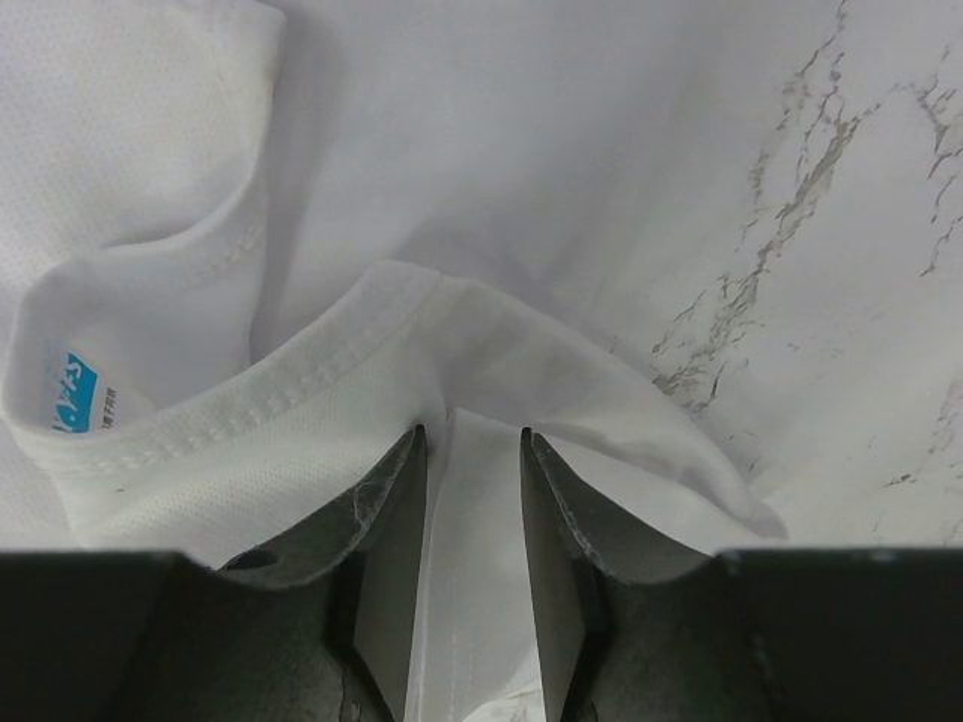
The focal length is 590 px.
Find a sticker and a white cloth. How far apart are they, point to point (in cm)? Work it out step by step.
Sticker: at (78, 379), depth ≈ 12.7 cm
White cloth: at (172, 442), depth ≈ 13.2 cm
Offset in the image plane ≈ 2.3 cm
Depth offset = 13.2 − 12.7 = 0.5 cm
Distance = √(offset in the image plane² + depth offset²) = √(2.3² + 0.5²) = 2.4 cm
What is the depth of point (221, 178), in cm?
12.4
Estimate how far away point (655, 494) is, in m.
0.180
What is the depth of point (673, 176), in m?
0.142
